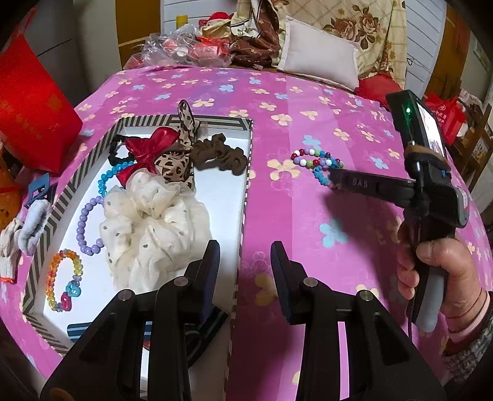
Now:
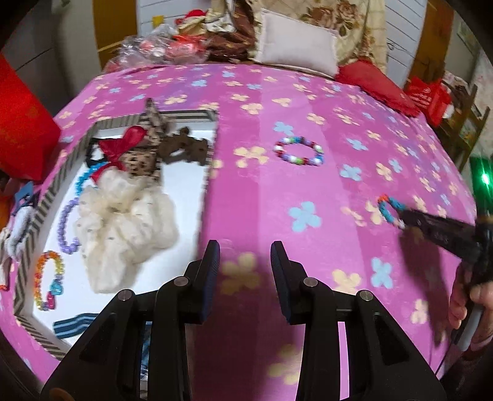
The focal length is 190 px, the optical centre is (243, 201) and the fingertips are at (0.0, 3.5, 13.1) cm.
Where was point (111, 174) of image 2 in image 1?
[142, 176]
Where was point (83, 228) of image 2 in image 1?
[111, 231]
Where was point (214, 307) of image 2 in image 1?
[244, 316]
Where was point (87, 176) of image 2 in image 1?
[111, 175]
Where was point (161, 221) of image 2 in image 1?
[194, 229]
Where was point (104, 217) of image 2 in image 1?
[134, 221]
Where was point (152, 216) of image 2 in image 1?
[187, 224]
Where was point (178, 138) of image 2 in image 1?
[214, 145]
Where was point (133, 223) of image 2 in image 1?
[168, 230]
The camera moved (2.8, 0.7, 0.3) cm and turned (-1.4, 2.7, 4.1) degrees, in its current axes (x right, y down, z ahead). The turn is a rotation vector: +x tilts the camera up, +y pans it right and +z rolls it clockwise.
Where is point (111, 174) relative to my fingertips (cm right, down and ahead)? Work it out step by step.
Same point in image 1: (142, 176)
Lens distortion: too large to triangulate
Depth ≈ 16.4 cm
Right of the camera ≈ -14.0 cm
Down from the camera ≈ -2.9 cm
Offset = (right, down, depth) − fingertips = (-14.0, -2.9, 16.4) − (0.0, 3.5, 13.1) = (-14.0, -6.4, 3.3) cm
Between the fingers? no
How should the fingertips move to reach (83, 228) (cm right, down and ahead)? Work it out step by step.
Same point in image 1: (111, 231)
Lens distortion: too large to triangulate
Depth ≈ 13.6 cm
Right of the camera ≈ -15.8 cm
Down from the camera ≈ 2.7 cm
Offset = (right, down, depth) − fingertips = (-15.8, 2.7, 13.6) − (0.0, 3.5, 13.1) = (-15.8, -0.8, 0.5) cm
Between the fingers? no
